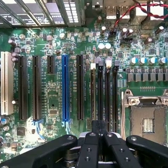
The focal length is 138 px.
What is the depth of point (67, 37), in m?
0.20
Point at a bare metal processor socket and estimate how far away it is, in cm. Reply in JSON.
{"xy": [147, 121], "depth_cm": 19.3}
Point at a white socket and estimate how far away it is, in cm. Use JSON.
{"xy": [6, 84], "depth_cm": 18.2}
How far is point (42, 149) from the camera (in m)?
0.09
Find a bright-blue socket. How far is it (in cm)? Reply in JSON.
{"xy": [65, 87], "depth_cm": 18.8}
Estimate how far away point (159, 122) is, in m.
0.19
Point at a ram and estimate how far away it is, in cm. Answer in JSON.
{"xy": [92, 89], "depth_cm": 18.9}
